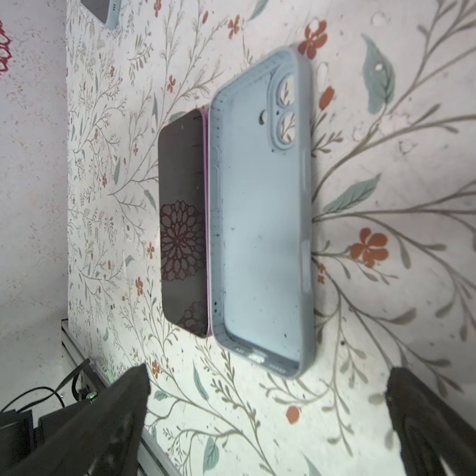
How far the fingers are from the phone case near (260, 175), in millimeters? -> approximately 99 mm
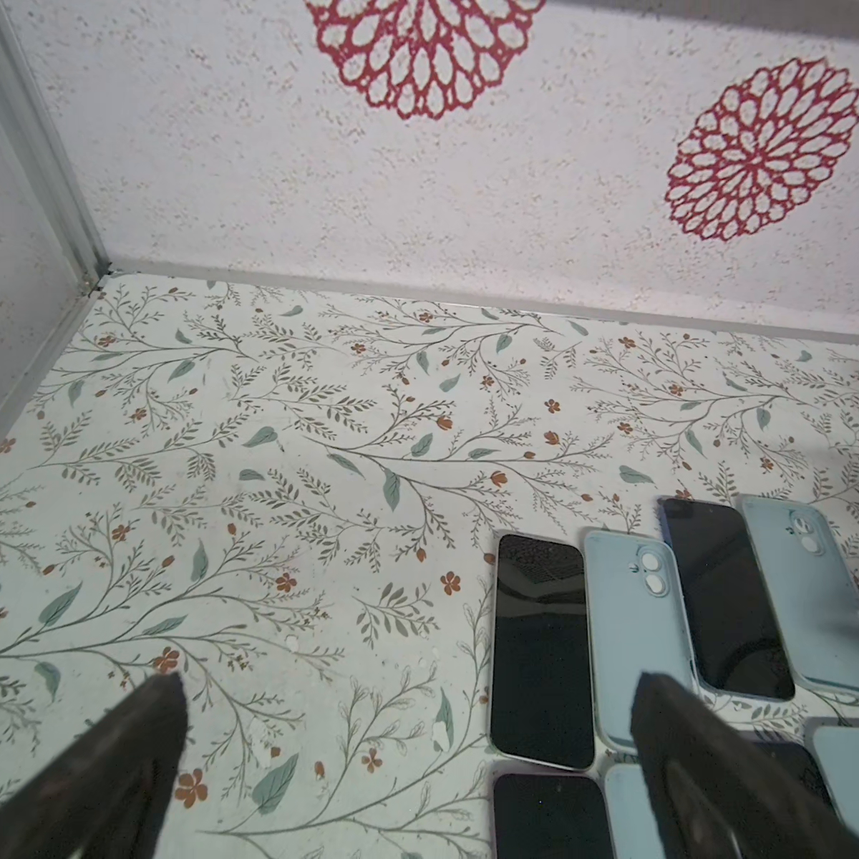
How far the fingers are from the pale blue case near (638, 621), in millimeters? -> approximately 346 mm
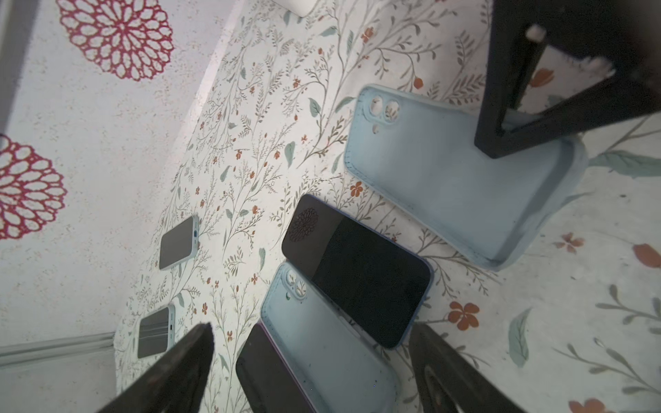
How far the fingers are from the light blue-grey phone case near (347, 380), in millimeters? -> approximately 136 mm
